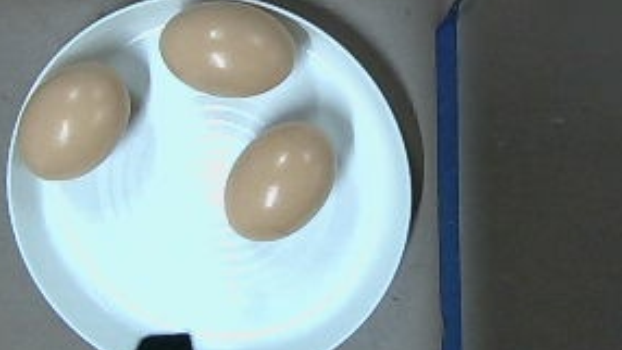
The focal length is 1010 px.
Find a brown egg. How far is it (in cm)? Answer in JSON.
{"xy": [279, 183], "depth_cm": 42.9}
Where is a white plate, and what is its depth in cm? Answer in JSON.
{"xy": [129, 244], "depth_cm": 47.1}
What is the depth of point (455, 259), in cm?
47.1
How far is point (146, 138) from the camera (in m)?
0.46
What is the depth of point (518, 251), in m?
0.47
